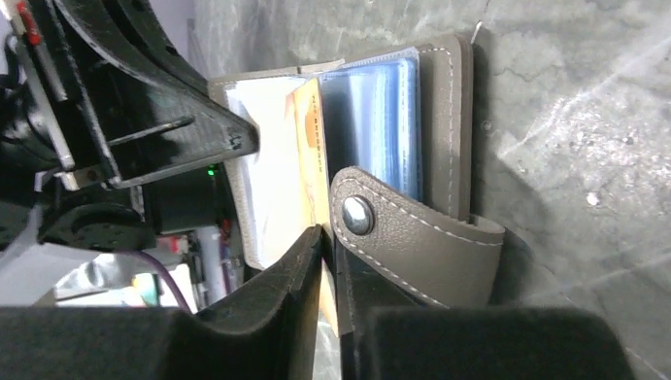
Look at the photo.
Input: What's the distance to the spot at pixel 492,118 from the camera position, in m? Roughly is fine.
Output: About 0.09 m.
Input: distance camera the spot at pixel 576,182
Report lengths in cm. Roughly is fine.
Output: That's 7 cm.
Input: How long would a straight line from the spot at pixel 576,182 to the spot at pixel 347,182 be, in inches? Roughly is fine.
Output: roughly 2 in
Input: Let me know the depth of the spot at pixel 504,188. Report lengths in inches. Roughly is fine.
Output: That's 4 in.
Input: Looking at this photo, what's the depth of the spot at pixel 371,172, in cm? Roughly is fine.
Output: The depth is 12 cm.
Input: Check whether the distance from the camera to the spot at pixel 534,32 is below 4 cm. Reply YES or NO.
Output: NO.
